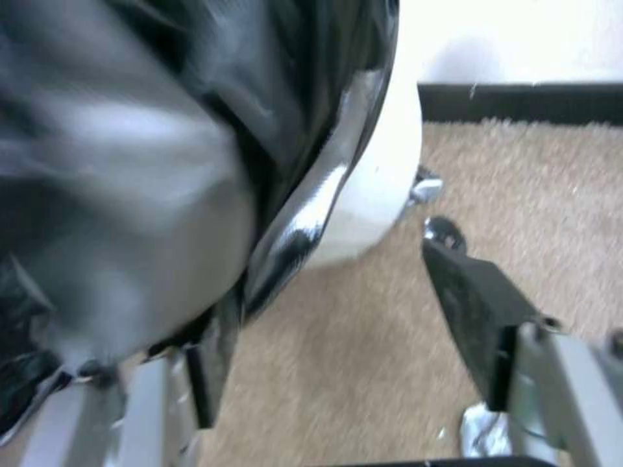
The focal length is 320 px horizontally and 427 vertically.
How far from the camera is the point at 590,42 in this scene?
41.9cm

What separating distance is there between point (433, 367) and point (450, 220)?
160 millimetres

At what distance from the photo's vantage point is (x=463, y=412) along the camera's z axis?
1.084 ft

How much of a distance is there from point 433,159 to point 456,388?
26.4 cm

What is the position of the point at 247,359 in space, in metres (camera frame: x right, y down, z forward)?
(-0.083, 0.124, 0.416)

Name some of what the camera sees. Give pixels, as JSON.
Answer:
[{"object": "trash bag", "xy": [195, 96]}]

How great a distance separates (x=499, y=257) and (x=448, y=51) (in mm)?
248

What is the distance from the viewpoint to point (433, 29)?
463 mm

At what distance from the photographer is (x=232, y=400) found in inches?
15.80

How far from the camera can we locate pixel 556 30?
1.379 ft

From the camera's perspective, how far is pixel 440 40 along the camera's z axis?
1.540 feet

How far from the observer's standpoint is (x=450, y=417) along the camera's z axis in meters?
0.33

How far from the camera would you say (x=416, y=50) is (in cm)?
48.8

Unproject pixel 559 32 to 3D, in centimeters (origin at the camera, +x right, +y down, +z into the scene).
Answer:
(33.9, -20.7, 42.1)

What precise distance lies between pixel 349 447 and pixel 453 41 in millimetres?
448
